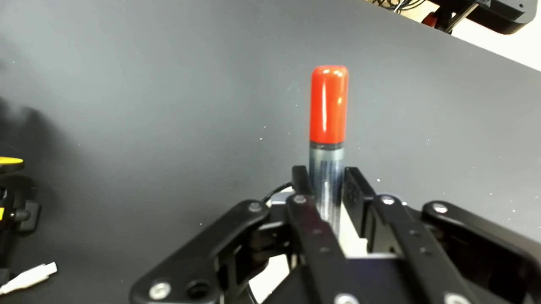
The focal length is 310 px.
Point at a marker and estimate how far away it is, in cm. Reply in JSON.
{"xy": [329, 75], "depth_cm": 14.7}
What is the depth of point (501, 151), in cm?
33.3
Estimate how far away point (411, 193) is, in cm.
30.4
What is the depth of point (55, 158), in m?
0.27
